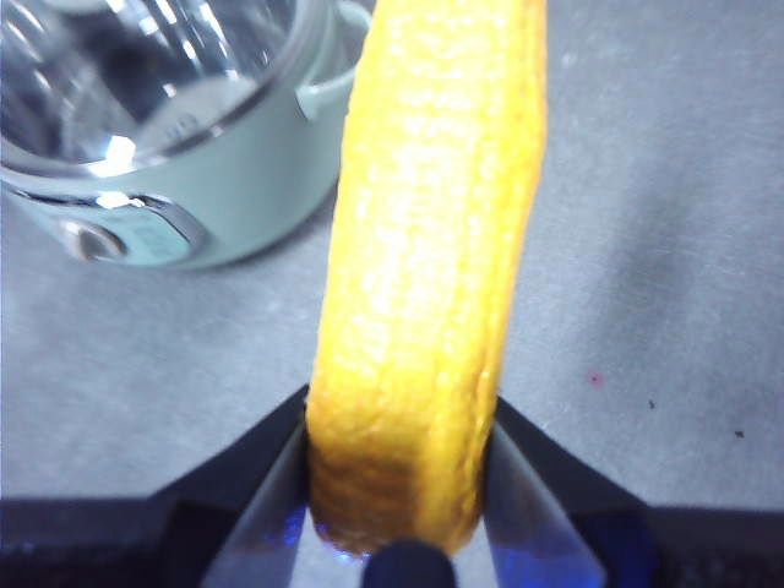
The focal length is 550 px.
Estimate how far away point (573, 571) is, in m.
0.09
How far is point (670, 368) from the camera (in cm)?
36.3
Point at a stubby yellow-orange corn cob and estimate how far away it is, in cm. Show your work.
Position in the image: (429, 262)
Edges: (328, 261), (514, 287)
Span in the image = √((514 - 328)² + (287 - 261)²) = 188 px
Actual span ≈ 3.9 cm
Distance from the camera = focal length · actual span / span in the image = 550 · 3.9 / 188 = 11.4 cm
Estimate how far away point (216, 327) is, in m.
0.40
